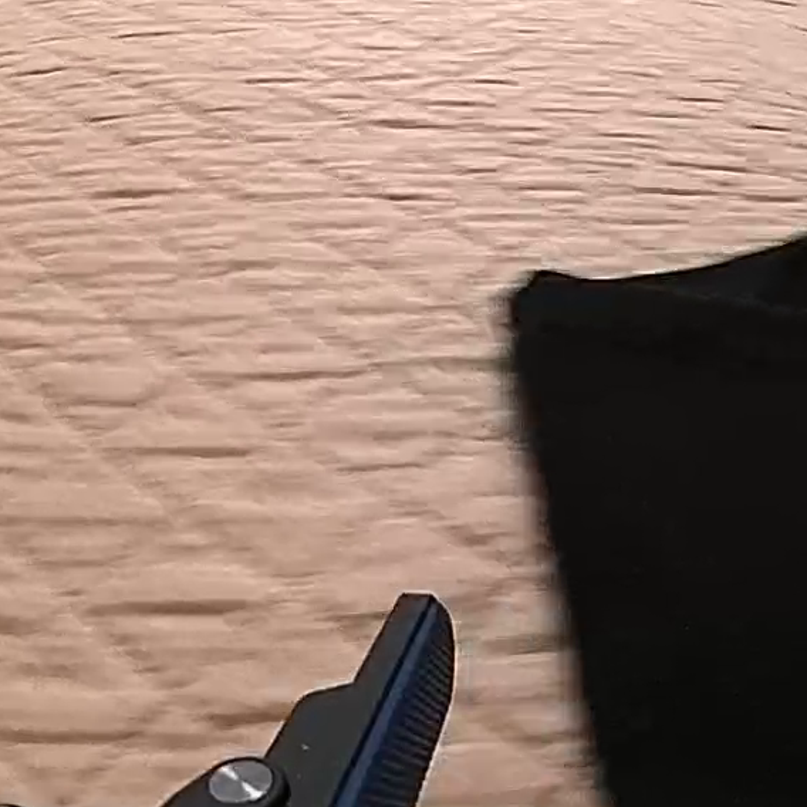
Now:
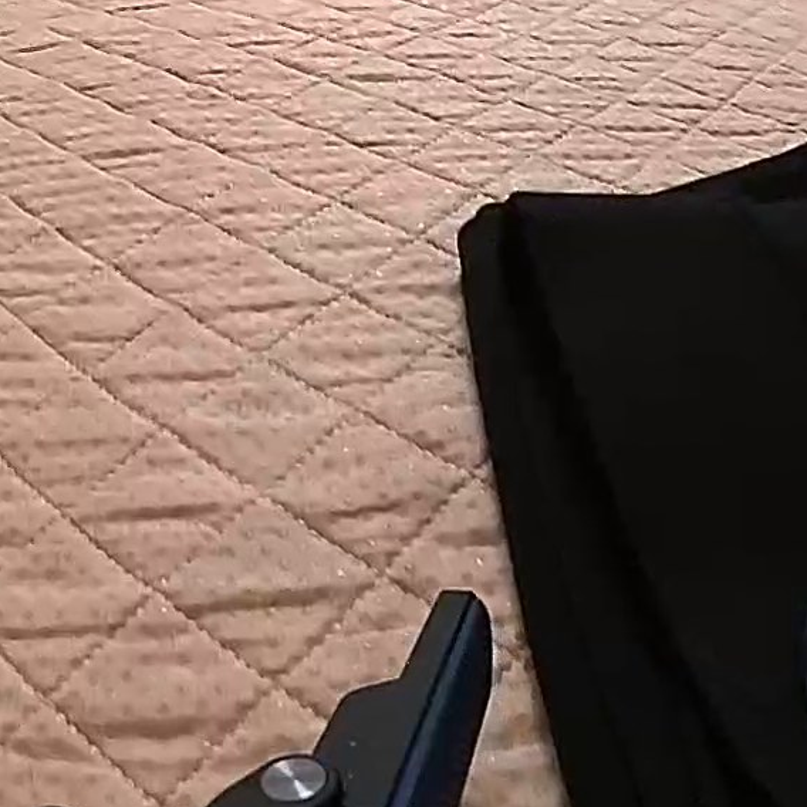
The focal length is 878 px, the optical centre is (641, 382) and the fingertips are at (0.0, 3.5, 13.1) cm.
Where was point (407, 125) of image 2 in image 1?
[432, 178]
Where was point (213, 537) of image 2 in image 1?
[236, 636]
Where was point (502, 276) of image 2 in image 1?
[544, 356]
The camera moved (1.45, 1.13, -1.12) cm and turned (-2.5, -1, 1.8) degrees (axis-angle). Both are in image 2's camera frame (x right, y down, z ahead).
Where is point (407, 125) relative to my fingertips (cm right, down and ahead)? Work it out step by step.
In image 1: (432, 178)
Lens distortion: too large to triangulate
Estimated depth: about 27.4 cm
Right of the camera: about -7.7 cm
Down from the camera: about -8.5 cm
From the fingertips = (right, down, depth) - fingertips = (-7.7, -8.5, 27.4) - (0.0, 3.5, 13.1) = (-7.7, -12.0, 14.3) cm
Between the fingers? no
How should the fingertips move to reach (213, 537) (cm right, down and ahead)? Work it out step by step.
In image 1: (236, 636)
Lens distortion: too large to triangulate
Estimated depth: about 15.3 cm
Right of the camera: about -8.2 cm
Down from the camera: about 3.0 cm
From the fingertips = (right, down, depth) - fingertips = (-8.2, 3.0, 15.3) - (0.0, 3.5, 13.1) = (-8.2, -0.5, 2.2) cm
Between the fingers? no
